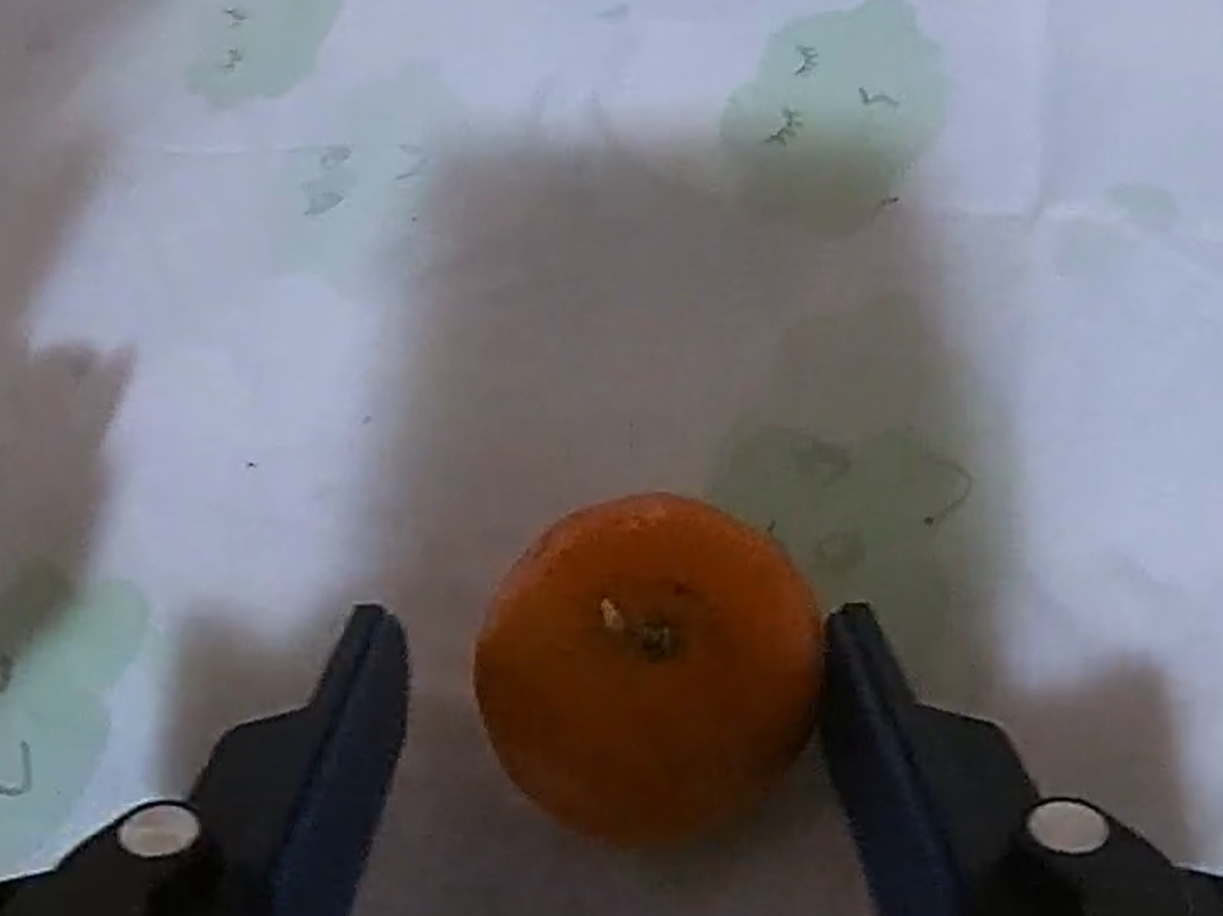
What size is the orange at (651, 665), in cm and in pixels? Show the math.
Real size ≈ 3.7 cm
Opposite edges: (545, 813), (752, 528)
Size in the image = √((752 − 545)² + (813 − 528)²) = 352 px
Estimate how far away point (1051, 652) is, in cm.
11.9
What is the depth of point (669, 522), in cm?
10.8
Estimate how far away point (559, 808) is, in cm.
10.3
